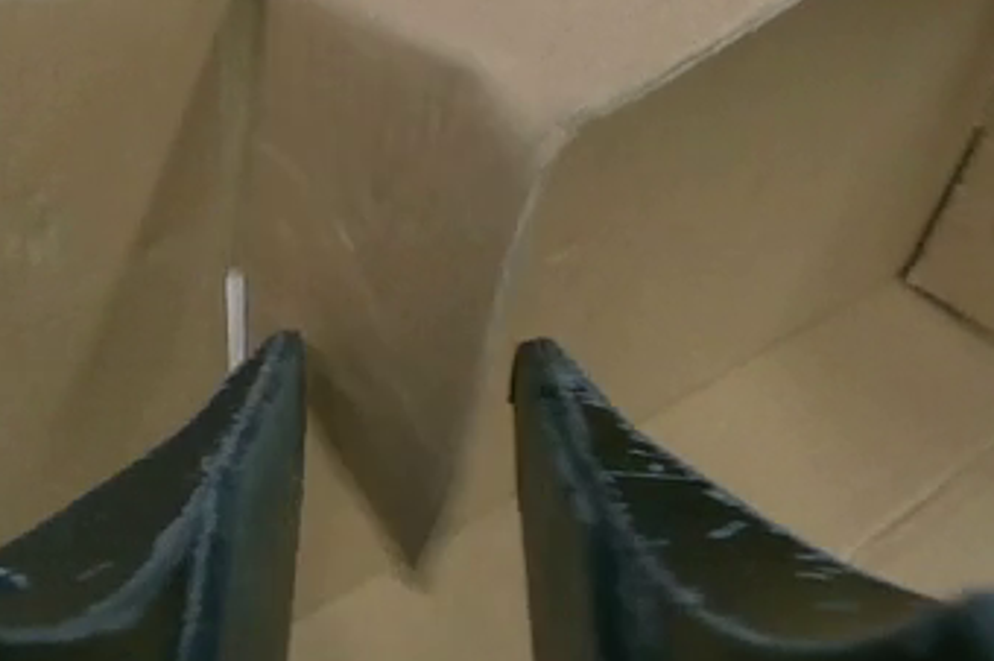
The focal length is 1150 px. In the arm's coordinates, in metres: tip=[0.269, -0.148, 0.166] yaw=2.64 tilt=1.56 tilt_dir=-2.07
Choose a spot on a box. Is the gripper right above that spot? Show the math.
Box: at (703, 103)
Going straight down, the gripper lands at: (422, 368)
Offset right in the image ≈ 0.067 m
Offset up in the image ≈ 0.097 m
Image right, in the arm's axes = (cos(yaw), sin(yaw)) = (cos(2.64), sin(2.64)) = (-0.877, 0.481)
Image up, in the arm's axes = (-sin(yaw), cos(yaw)) = (-0.481, -0.877)
Move = offset right × image right + offset up × image up = 0.067 × (-0.877, 0.481) + 0.097 × (-0.481, -0.877) = (-0.105, -0.053) m
Goal = tip + move = (0.269, -0.148) + (-0.105, -0.053) = (0.164, -0.201) m
Distance to move = √((-0.105)² + (-0.053)²) = 0.118 m
Lined up (within 0.02 m)? 0.118 ≥ 0.02, so no
